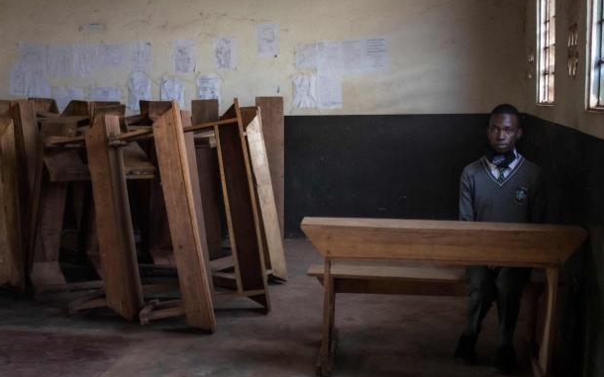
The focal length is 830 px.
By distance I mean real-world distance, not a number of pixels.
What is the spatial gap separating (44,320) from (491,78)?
4.78 metres

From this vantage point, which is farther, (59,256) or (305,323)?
(59,256)

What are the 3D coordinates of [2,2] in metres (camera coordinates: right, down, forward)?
(-3.15, -1.96, 8.69)

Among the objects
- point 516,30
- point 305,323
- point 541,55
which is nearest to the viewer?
point 305,323

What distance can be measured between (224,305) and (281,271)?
87 cm

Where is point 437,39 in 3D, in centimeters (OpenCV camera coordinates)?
(130, -144, 815)

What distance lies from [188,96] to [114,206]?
3385 millimetres

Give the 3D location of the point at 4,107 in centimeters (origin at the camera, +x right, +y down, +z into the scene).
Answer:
(-270, -74, 749)

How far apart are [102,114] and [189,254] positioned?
113 cm

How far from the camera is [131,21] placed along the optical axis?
856 cm

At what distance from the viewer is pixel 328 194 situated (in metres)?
8.55

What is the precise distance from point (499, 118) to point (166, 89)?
4.71 meters

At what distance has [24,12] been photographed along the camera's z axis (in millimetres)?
8662

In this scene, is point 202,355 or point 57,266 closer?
point 202,355

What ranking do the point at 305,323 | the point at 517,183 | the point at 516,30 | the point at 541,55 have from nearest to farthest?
the point at 517,183 < the point at 305,323 < the point at 541,55 < the point at 516,30

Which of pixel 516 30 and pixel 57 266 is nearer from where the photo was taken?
pixel 57 266

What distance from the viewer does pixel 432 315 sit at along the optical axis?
5725 millimetres

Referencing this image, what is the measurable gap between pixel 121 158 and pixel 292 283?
1.96 m

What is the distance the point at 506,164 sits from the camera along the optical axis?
4690 mm

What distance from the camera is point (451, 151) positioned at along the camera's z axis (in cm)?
830

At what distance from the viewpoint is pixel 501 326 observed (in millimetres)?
4599

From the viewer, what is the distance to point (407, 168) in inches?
330

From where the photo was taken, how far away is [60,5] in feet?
28.3
